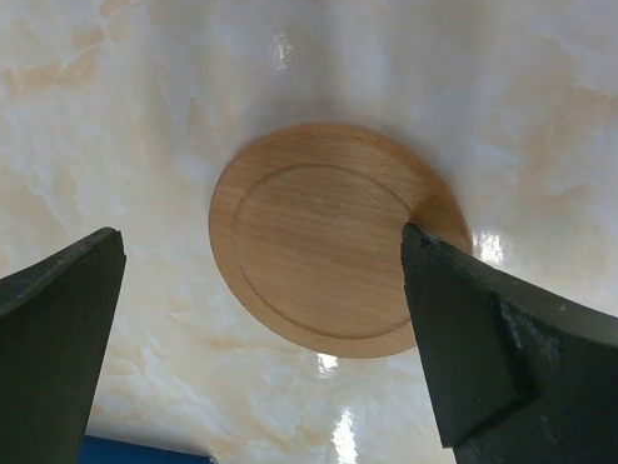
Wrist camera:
Say the depth of the round wooden coaster at (x=313, y=203).
~16.3 cm
Tell me the sideways distance I'd have to cover to line up with the round wooden coaster at (x=313, y=203).
1.8 cm to the right
